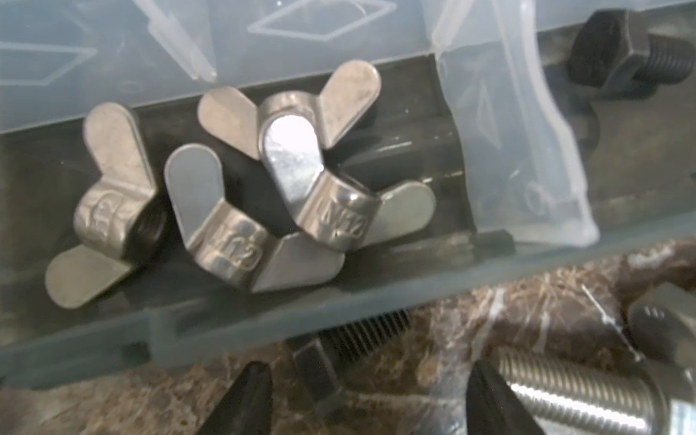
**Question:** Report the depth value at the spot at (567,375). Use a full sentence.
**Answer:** The camera sees the spot at (567,375) at a depth of 105 mm.

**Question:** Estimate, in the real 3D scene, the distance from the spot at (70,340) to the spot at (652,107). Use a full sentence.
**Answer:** The spot at (652,107) lies at a distance from the spot at (70,340) of about 171 mm.

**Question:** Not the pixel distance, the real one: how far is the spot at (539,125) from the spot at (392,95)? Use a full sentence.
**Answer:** The spot at (539,125) and the spot at (392,95) are 60 mm apart.

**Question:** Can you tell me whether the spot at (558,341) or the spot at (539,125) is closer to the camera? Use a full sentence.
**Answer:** Depth-wise, of the spot at (558,341) and the spot at (539,125), the nearer is the spot at (539,125).

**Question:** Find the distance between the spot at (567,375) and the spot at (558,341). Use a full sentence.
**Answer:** The 3D distance between the spot at (567,375) and the spot at (558,341) comes to 16 mm.

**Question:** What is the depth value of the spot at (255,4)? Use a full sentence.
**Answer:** The spot at (255,4) appears at a camera distance of 79 mm.

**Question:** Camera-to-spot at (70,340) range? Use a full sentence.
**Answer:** The estimated depth of the spot at (70,340) from the camera is 70 mm.

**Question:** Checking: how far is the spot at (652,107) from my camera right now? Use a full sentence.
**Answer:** The spot at (652,107) lies at roughly 122 mm from the camera.

